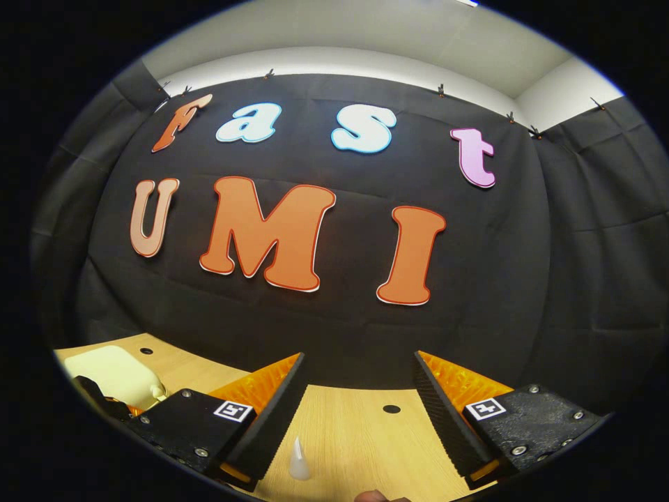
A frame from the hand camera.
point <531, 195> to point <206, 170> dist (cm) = 108.5
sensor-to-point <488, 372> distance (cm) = 53.0
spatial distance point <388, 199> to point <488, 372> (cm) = 74.6
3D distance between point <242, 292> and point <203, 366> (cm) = 34.4
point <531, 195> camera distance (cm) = 53.7
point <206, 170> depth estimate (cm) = 56.0
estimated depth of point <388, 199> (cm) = 55.0
